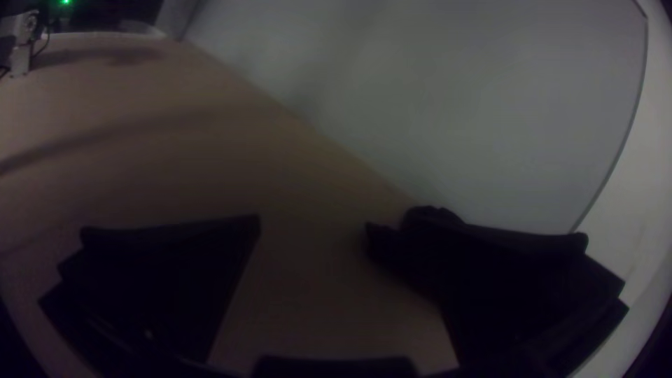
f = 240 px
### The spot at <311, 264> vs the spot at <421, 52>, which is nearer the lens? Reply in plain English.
the spot at <311, 264>

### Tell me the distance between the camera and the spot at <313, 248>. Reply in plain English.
The spot at <313, 248> sits about 26.4 cm away.

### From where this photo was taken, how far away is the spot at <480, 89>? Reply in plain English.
I'd say 52.8 cm.

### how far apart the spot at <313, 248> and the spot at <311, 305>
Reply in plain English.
7.6 cm or so.

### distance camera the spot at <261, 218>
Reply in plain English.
26.1 cm, roughly.

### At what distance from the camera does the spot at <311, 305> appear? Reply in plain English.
The depth is 19.6 cm.

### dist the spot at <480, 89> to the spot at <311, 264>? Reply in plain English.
It's about 57.7 cm.

